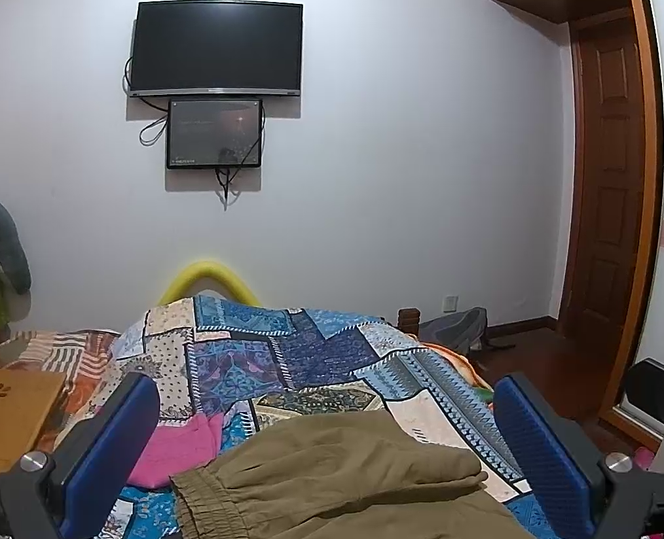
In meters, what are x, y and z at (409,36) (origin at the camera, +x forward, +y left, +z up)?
(1.718, -0.387, 1.144)

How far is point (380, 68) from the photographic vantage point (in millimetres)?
1718

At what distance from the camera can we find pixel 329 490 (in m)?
0.397

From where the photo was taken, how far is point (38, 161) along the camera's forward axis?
1.347m

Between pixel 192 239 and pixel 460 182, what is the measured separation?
1.347 meters

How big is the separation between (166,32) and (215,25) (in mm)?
208

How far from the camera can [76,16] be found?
1239 mm

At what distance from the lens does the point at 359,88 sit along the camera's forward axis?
1710 mm

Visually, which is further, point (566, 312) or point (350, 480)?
point (566, 312)

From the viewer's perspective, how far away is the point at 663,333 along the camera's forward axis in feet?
3.549

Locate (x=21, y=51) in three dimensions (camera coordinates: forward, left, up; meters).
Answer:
(1.190, 1.386, 0.971)

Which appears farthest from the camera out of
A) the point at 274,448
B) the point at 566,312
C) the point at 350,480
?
the point at 566,312

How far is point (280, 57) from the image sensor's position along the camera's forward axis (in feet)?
4.957

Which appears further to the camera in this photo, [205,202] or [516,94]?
[516,94]

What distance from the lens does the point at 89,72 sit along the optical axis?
1.335 meters

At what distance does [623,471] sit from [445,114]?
205.6cm

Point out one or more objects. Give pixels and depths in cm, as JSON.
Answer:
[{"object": "patchwork bedspread", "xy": [297, 356], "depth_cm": 89.5}, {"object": "pink garment", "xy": [180, 445], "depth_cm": 57.2}]

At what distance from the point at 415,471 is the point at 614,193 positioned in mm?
2171
